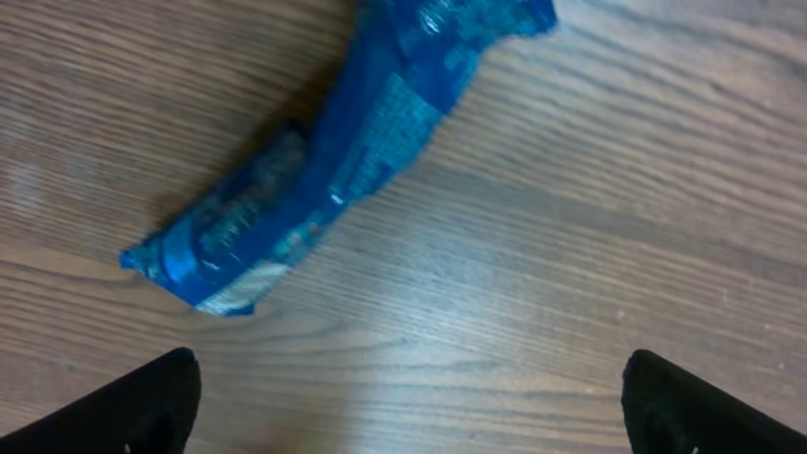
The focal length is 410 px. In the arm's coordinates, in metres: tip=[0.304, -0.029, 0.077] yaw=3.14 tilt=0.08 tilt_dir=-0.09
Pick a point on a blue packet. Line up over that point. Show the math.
Blue packet: pixel (256, 222)
Going straight down, the gripper lands at: (421, 219)
Offset right in the picture ≈ -0.052 m
Offset up in the picture ≈ 0.015 m
Picture right, in the arm's axes = (cos(yaw), sin(yaw)) = (cos(3.14), sin(3.14)) = (-1.000, 0.002)
Picture up, in the arm's axes = (-sin(yaw), cos(yaw)) = (-0.002, -1.000)
Move = offset right × picture right + offset up × picture up = -0.052 × (-1.000, 0.002) + 0.015 × (-0.002, -1.000) = (0.052, -0.015) m
Target = tip + move = (0.304, -0.029) + (0.052, -0.015) = (0.356, -0.044) m
Length of the move = √(0.052² + (-0.015)²) = 0.054 m
Lined up already (within 0.02 m)? 0.054 ≥ 0.02, so no
